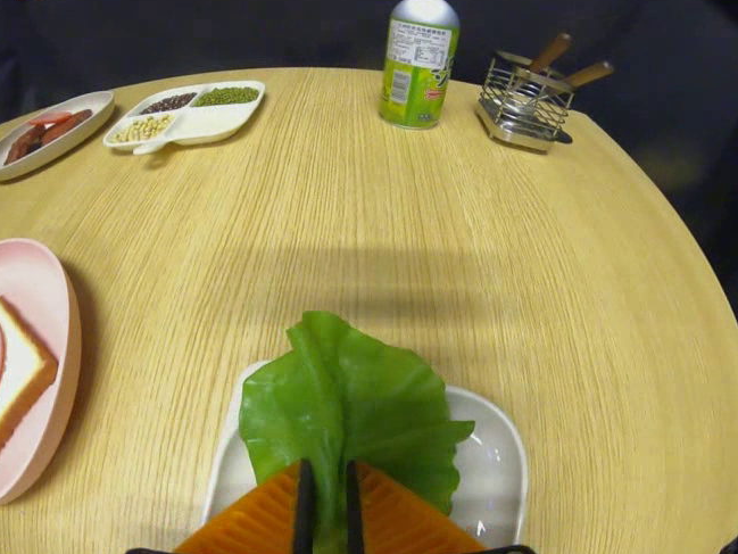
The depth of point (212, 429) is 15.8cm.
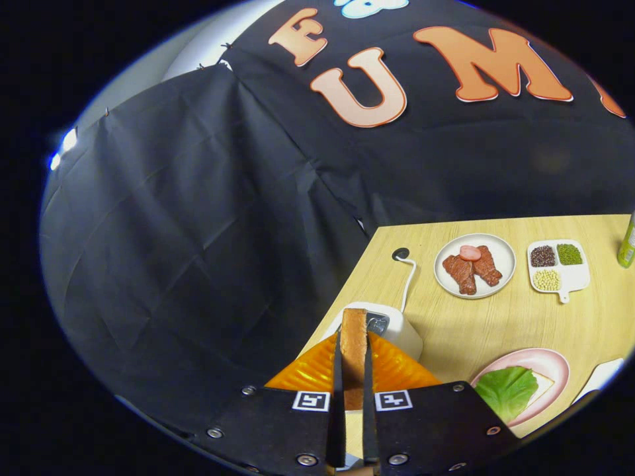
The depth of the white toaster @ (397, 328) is 26.0cm.
